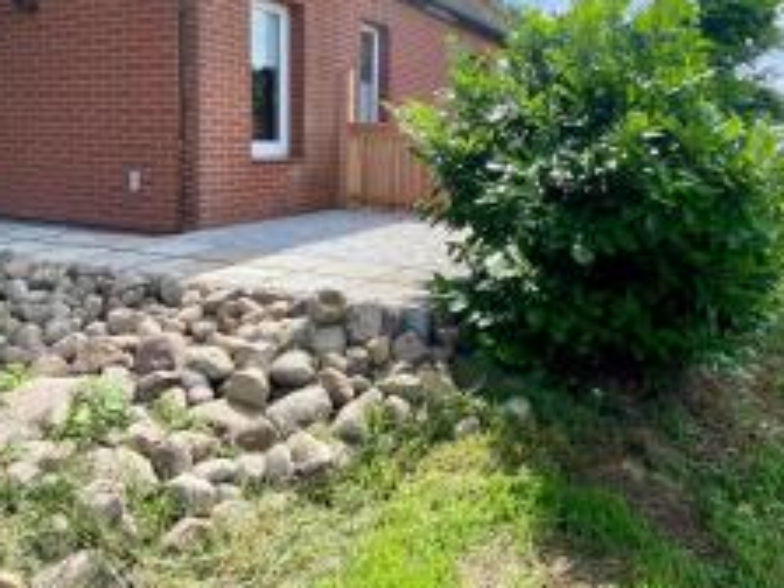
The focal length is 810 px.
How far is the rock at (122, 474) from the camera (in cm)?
280.5
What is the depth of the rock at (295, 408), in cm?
338.7
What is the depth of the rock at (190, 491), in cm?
272.2
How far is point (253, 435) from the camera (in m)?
3.189
